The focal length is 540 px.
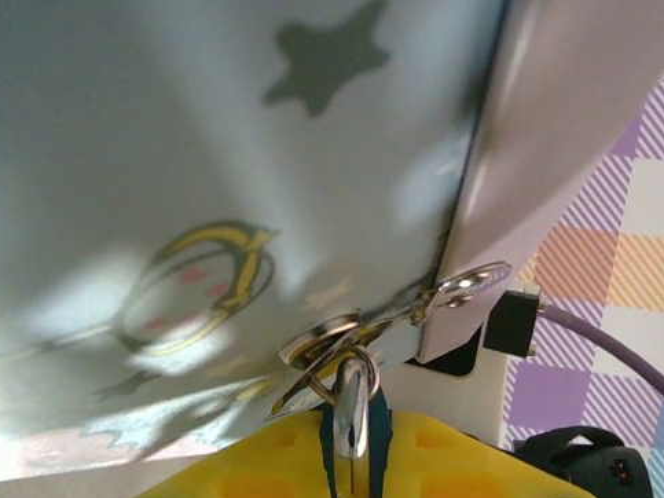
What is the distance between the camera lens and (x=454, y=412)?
7.60 inches

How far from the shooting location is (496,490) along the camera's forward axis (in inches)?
2.77

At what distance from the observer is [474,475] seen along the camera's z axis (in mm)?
71

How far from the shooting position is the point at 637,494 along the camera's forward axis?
23.3 centimetres

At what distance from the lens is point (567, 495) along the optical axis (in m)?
0.064

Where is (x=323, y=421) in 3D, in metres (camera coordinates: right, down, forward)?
(-0.001, 0.028, 0.087)

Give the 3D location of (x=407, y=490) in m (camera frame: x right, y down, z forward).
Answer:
(0.010, 0.030, 0.068)

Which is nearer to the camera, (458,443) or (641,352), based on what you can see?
(458,443)

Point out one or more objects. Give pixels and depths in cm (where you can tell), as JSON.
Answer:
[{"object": "shackle", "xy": [353, 439], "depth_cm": 7.3}, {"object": "purple cable", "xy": [663, 380]}]

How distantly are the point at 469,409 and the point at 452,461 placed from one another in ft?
0.423

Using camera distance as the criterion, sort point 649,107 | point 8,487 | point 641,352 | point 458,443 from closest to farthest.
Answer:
point 458,443, point 8,487, point 649,107, point 641,352

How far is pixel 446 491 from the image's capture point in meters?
0.069

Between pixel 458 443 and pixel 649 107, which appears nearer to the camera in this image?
pixel 458 443

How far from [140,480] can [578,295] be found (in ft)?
1.803

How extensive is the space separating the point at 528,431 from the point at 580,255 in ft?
0.784

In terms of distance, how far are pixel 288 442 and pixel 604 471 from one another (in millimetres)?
219

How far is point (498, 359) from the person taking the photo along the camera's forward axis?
0.648 ft

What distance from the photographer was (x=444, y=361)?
19.5 centimetres
